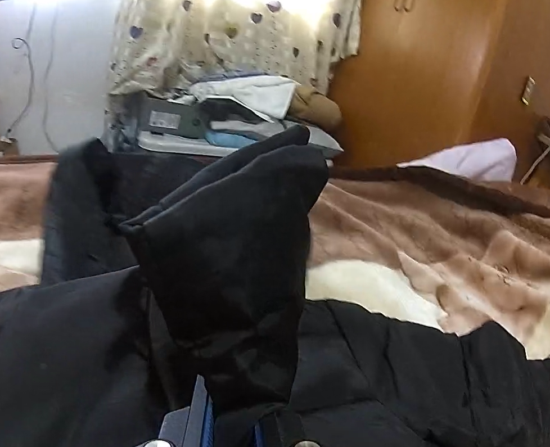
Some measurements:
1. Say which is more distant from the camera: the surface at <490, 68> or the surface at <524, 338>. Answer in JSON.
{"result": "surface at <490, 68>"}
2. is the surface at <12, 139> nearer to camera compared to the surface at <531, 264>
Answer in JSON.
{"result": false}
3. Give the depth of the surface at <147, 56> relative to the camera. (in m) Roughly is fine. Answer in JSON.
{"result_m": 1.08}
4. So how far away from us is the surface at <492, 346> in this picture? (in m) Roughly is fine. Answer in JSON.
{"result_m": 0.28}
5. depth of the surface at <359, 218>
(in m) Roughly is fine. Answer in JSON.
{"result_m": 0.60}
